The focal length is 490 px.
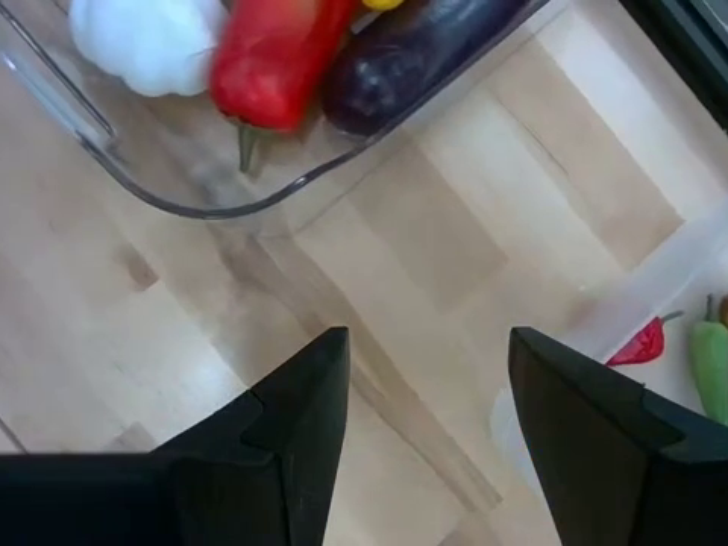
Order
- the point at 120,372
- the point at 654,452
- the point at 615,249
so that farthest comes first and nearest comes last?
the point at 615,249, the point at 120,372, the point at 654,452

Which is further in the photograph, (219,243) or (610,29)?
(610,29)

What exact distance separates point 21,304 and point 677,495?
9.76 inches

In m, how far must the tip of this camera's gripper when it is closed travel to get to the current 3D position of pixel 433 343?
0.125

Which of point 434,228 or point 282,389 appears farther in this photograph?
point 434,228

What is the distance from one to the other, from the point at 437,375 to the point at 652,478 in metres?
0.172

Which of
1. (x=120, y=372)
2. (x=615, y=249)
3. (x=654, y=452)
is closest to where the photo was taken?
(x=654, y=452)

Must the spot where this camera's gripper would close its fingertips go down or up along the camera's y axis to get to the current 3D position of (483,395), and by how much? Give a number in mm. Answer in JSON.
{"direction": "down", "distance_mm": 40}

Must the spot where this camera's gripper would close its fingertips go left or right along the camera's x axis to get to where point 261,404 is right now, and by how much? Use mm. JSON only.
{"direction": "left", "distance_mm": 32}

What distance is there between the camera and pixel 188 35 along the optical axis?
0.637ft

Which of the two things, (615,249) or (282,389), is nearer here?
(282,389)

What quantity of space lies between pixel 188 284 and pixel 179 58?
9.5cm

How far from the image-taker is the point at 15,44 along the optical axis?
0.757 ft

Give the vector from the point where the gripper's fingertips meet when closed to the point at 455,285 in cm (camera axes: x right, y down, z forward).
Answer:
(2.7, -1.1, 12.6)

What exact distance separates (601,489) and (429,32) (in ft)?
0.595

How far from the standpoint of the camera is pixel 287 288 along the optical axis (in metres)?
0.229

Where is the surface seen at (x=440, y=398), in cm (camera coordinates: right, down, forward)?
(3.6, 5.8, 23.0)

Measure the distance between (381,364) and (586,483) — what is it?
15.5cm

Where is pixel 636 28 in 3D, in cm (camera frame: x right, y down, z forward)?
(14.7, -13.2, 25.3)

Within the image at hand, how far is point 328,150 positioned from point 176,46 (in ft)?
0.248

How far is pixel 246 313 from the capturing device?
0.227m

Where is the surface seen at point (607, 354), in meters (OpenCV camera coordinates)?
(0.088, 0.029, 0.172)

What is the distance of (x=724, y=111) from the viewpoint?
0.803 feet

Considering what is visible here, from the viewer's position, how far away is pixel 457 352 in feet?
0.761

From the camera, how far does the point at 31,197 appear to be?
0.739ft

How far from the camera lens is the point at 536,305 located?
23.7 cm

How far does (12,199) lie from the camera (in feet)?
0.737
